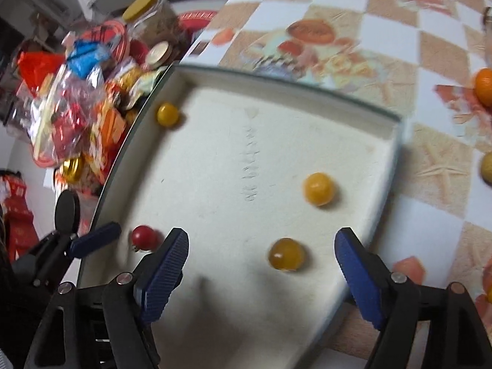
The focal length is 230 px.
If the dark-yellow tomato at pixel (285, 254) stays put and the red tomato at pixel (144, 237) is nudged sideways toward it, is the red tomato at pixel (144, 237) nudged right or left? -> Right.
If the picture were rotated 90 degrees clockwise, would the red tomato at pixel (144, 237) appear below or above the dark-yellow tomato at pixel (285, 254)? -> Above.
